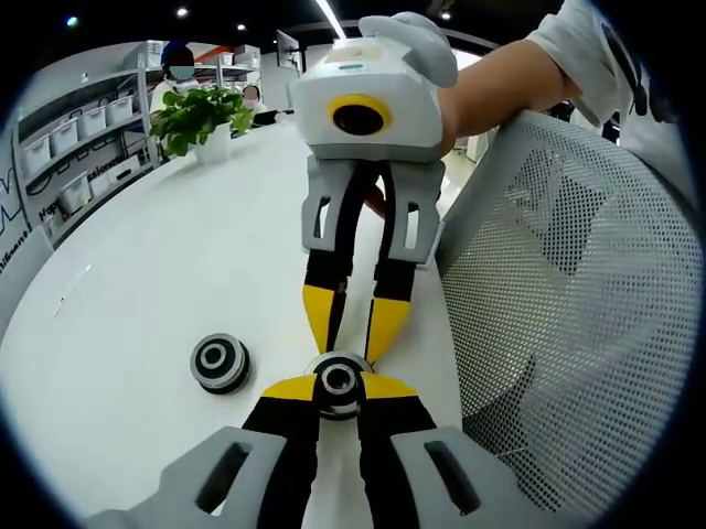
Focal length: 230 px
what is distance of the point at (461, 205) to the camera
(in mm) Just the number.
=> 234
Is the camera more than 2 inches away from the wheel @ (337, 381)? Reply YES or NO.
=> YES
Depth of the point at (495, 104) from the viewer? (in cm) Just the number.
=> 15.2
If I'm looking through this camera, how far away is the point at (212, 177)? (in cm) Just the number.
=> 48.8
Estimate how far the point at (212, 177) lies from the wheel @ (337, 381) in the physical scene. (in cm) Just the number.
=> 57.6
